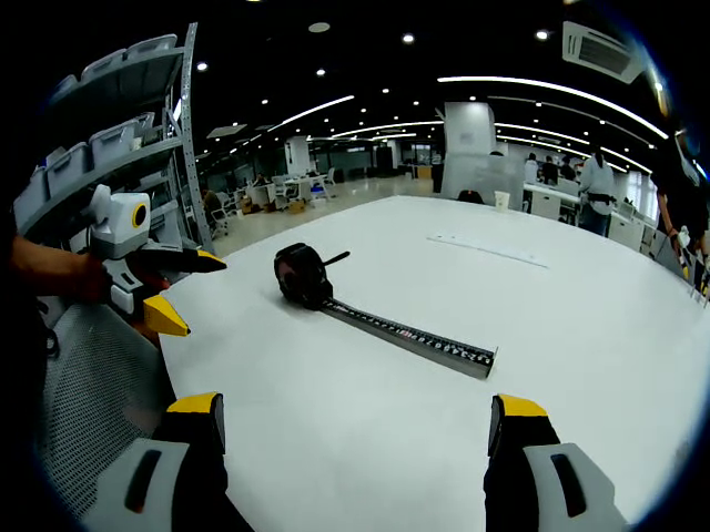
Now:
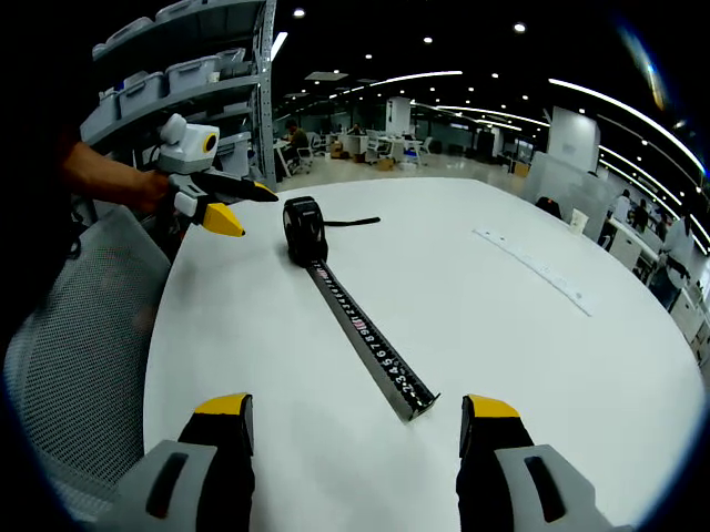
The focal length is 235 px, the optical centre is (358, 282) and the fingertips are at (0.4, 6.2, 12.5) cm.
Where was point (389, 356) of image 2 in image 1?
[445, 344]
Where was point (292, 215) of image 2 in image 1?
[291, 264]
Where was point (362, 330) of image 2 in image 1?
[411, 337]
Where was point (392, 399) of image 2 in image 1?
[462, 370]
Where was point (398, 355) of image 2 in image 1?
[451, 340]
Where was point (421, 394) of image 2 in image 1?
[484, 355]
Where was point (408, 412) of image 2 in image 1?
[482, 371]
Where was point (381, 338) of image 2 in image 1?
[429, 335]
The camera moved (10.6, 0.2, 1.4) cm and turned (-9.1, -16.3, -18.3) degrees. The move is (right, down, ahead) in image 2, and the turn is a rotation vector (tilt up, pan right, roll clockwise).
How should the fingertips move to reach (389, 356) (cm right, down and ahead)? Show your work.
Match in image 1: (445, 344)
Lens distortion: small
Corrected for the turn = (445, 344) rotated by (9.1, 16.3, 18.3) degrees = (503, 350)
Disparity in x = 503 − 389 = 114 px
Pixels from centre = 503 − 358 = 145 px
Depth = (focal length × move right − pixels from centre × move ahead) / disparity = (235 × 10.6 − 145 × 1.4) / 114 = (2491 − 203) / 114 = 2288 / 114 = 20.1 cm
Right of the camera ≈ 2.8 cm
Down from the camera ≈ 6.6 cm
Offset = (right, down, depth) − fingertips = (2.8, 6.6, 20.1) − (0.4, 6.2, 12.5) = (2.4, 0.4, 7.6) cm
Between the fingers? no
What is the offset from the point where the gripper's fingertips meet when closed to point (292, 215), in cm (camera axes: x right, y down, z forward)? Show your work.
Match in image 1: (291, 264)
Lens distortion: small
Corrected for the turn = (291, 264) rotated by (9.1, 16.3, 18.3) degrees = (373, 218)
Disparity in x = 373 − 292 = 81 px
Pixels from centre = 373 − 358 = 15 px
Depth = (focal length × move right − pixels from centre × move ahead) / disparity = (235 × 10.6 − 15 × 1.4) / 81 = (2491 − 21) / 81 = 2470 / 81 = 30.5 cm
Right of the camera ≈ -9.2 cm
Down from the camera ≈ -9.3 cm
Offset = (right, down, depth) − fingertips = (-9.2, -9.3, 30.5) − (0.4, 6.2, 12.5) = (-9.6, -15.5, 18.0) cm
Between the fingers? no
